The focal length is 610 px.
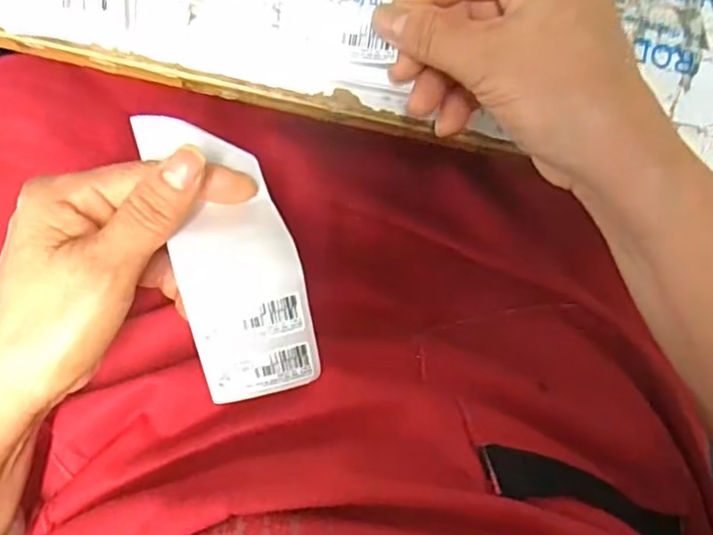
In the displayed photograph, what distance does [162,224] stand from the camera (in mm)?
234

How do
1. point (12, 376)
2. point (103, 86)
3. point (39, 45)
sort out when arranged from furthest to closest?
point (103, 86) > point (39, 45) > point (12, 376)

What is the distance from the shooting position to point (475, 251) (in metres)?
0.39

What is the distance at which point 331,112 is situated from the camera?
309mm

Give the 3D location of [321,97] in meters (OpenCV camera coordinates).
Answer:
(-0.018, -0.085, 0.304)

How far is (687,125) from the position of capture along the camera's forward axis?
1.113 feet

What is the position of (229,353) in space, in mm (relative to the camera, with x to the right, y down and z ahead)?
(-56, 38, 266)

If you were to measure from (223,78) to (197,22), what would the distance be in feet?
0.10

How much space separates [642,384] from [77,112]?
1.158 ft

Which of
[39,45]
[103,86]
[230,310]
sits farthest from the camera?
[103,86]

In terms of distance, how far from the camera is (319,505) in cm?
23.7

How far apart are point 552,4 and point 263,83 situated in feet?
0.45

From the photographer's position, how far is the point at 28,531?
27.6cm

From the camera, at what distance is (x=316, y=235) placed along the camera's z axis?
1.355ft

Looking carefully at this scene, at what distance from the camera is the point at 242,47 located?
0.969 ft

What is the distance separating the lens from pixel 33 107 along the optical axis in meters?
0.34

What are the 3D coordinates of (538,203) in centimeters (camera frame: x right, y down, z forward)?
(11.2, -3.9, 37.9)

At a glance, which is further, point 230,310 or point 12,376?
point 230,310

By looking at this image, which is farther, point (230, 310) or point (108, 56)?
point (108, 56)

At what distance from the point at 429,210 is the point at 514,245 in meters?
0.06

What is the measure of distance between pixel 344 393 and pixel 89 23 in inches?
8.12

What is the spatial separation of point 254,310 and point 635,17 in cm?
25.8

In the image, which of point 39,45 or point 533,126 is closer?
point 533,126
